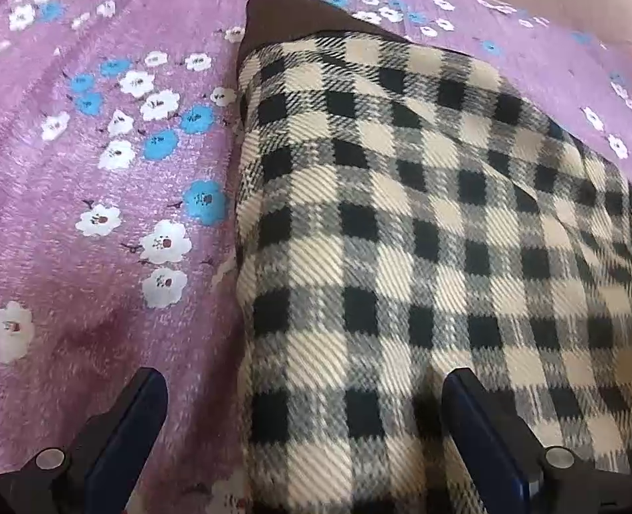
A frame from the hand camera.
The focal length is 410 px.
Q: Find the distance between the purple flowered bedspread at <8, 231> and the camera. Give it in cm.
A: 16 centimeters
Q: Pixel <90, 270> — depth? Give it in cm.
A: 16 centimeters
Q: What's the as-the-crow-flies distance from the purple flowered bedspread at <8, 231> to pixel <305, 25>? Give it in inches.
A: 7 inches
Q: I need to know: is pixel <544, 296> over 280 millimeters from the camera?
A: no
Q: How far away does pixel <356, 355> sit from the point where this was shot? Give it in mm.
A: 103 millimeters
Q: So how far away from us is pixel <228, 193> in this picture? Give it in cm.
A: 20 centimeters
